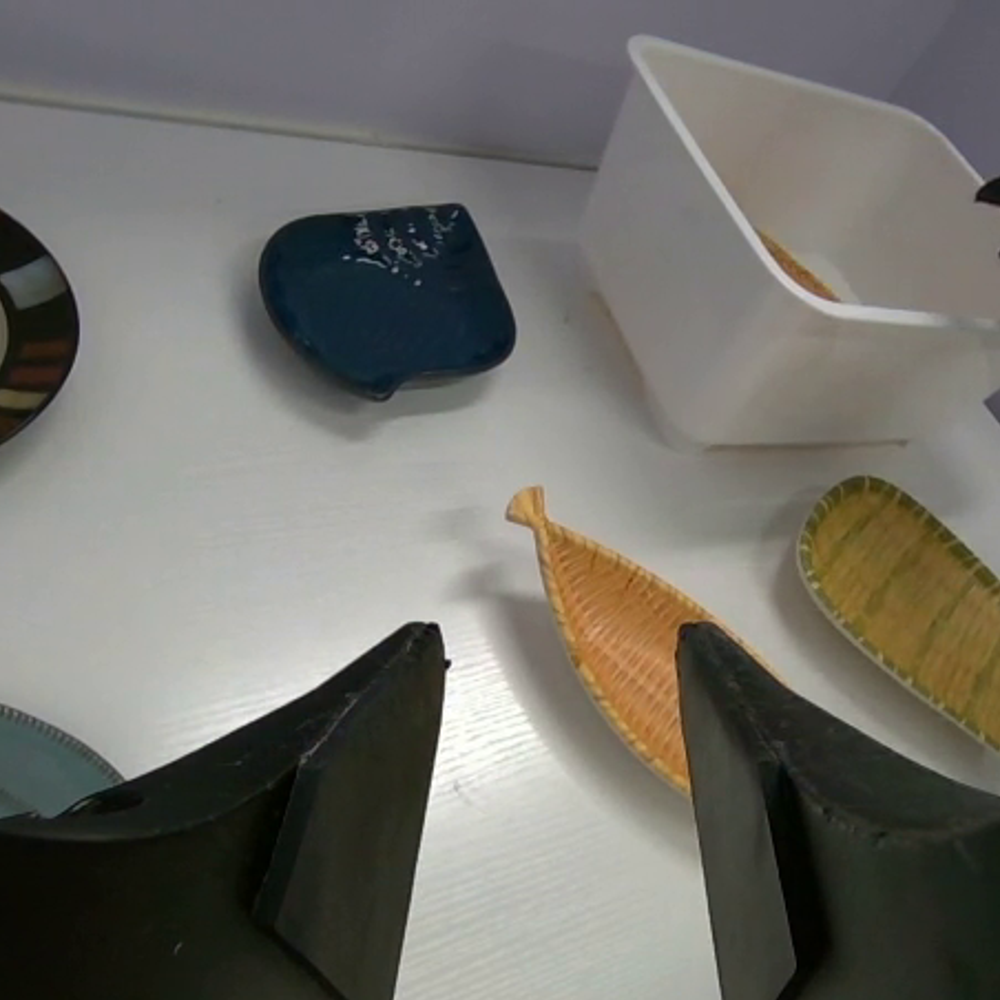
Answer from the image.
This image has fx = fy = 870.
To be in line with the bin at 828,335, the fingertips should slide 0.146 meters to the right.
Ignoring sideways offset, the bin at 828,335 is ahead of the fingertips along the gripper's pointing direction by 0.330 meters.
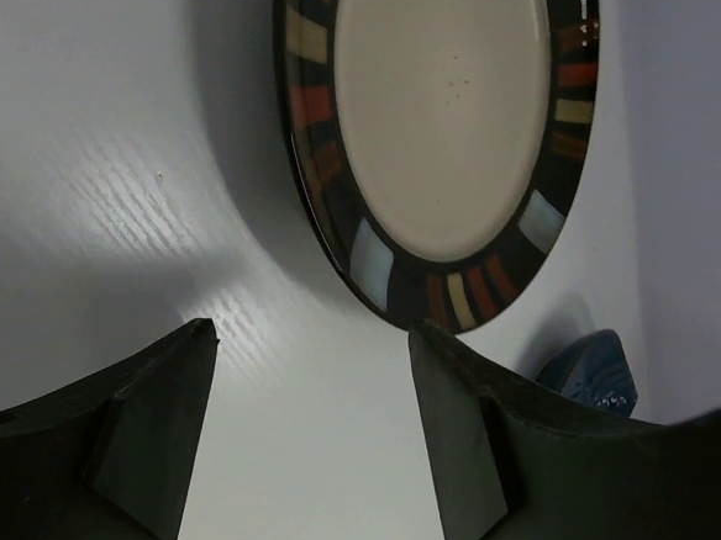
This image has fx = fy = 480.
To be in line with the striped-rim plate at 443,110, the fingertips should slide 0.056 meters to the right.
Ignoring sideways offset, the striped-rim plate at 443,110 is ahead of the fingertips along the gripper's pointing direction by 0.105 meters.
